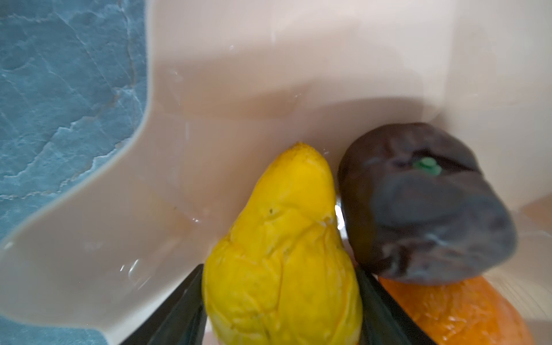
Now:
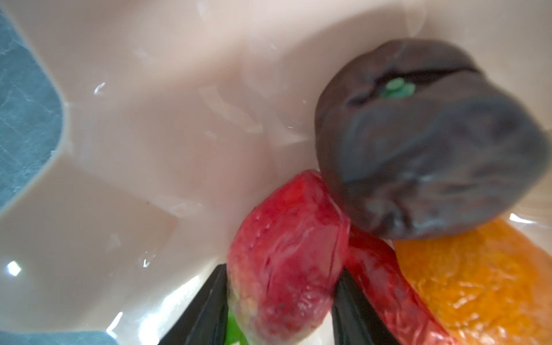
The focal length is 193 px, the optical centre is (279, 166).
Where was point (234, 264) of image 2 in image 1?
moved
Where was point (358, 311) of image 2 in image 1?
on the gripper
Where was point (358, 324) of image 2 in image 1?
on the gripper
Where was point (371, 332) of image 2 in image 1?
on the gripper
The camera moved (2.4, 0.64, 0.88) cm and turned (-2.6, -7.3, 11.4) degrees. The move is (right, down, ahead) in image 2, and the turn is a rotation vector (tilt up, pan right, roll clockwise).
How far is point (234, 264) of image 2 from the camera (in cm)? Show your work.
Same point in image 1: it moved, so can't triangulate
Depth ≈ 7.8 cm
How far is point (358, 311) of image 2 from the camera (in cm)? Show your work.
Same point in image 1: it moves with the camera, so can't triangulate
Depth ≈ 6.6 cm
